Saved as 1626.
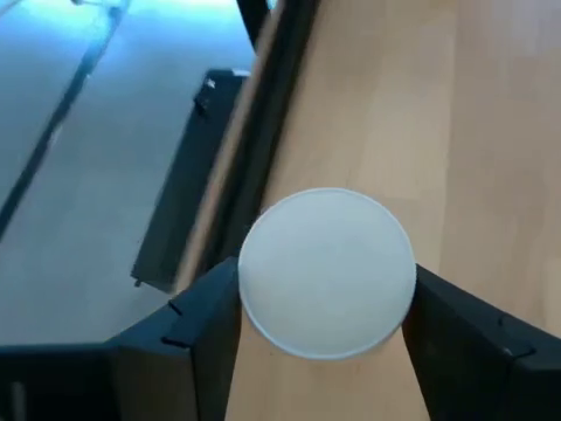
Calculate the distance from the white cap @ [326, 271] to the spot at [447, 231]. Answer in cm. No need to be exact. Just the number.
12
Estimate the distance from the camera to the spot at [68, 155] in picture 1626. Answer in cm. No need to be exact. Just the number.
147
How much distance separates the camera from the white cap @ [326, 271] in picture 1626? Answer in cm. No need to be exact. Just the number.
10
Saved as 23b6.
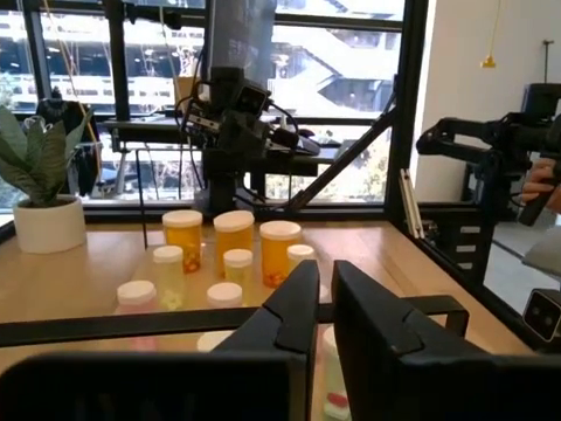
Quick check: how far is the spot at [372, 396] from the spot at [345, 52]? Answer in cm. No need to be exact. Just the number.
345
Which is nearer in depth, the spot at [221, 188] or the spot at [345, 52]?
spot at [221, 188]
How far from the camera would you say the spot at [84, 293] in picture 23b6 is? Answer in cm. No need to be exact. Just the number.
48
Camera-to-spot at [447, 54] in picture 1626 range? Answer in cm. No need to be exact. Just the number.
24
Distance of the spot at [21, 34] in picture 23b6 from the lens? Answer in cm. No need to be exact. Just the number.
286
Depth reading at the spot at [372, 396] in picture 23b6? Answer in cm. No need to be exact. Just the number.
7
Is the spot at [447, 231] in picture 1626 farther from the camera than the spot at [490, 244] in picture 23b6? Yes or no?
no
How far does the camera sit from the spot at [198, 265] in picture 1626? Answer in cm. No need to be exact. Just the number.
19
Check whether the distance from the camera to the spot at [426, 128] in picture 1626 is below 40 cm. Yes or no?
yes
